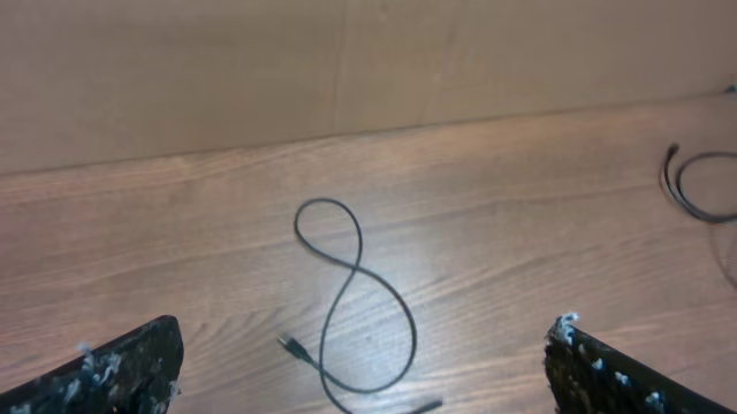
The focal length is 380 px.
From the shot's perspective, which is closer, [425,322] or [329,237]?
[425,322]

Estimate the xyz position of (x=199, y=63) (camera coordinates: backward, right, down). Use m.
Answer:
(-0.430, -0.197, -0.166)

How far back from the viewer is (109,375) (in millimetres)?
69

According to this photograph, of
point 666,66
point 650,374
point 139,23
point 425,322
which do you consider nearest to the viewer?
point 650,374

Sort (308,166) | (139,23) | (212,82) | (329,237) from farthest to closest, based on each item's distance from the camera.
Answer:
(308,166)
(329,237)
(212,82)
(139,23)

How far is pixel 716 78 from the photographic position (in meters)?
0.718

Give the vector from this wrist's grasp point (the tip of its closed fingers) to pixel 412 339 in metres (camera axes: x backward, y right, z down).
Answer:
(-0.403, 0.058, 0.143)

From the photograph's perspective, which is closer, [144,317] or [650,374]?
[650,374]

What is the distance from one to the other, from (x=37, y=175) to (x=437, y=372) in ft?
2.038

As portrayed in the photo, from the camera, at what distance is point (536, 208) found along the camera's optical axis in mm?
604

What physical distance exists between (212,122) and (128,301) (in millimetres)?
260

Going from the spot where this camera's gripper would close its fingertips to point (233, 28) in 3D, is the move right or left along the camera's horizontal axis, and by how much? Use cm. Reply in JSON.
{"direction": "left", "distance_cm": 14.5}

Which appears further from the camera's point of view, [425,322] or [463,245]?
[463,245]

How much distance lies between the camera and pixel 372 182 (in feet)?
1.928

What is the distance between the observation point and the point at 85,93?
0.431 metres

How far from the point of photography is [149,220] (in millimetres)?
522

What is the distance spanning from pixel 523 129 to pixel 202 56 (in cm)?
52.7

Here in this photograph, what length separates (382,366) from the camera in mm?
480

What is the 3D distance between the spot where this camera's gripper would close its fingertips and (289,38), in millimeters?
411

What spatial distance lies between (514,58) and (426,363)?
1.463ft

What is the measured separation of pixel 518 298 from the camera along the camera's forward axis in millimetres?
538

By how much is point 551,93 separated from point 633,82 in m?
0.167

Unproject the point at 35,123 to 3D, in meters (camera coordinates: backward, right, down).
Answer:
(-0.455, -0.412, -0.103)

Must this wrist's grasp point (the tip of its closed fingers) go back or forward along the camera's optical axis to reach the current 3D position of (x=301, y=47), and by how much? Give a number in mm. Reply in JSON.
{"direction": "forward", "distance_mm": 346}

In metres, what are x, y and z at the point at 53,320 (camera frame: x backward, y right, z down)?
(-0.457, -0.390, 0.139)

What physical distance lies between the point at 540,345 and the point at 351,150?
1.312ft

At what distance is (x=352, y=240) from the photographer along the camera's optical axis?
0.545m
